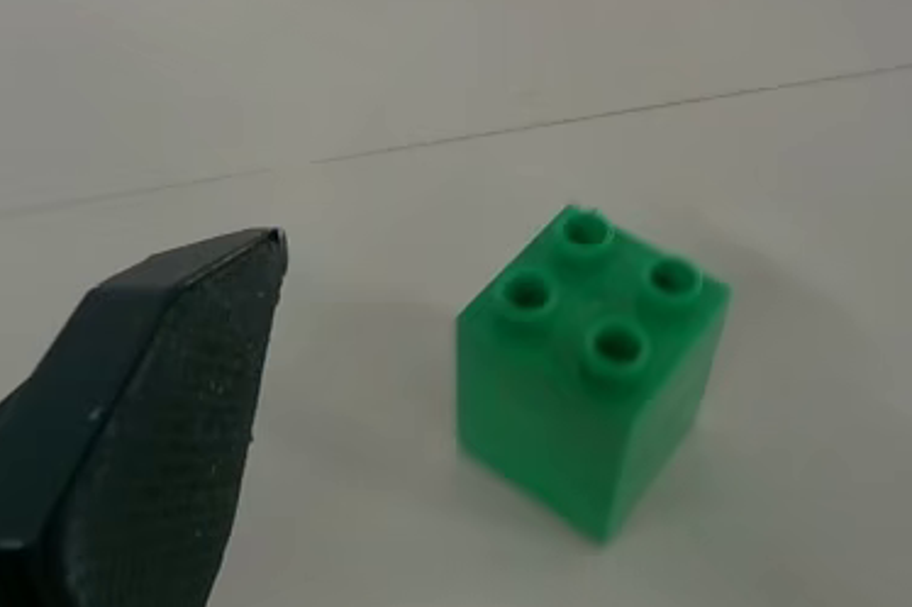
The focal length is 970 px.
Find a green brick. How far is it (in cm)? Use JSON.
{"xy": [593, 396], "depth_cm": 14.5}
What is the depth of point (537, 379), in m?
0.149
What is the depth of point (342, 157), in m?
0.231
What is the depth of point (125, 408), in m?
0.065
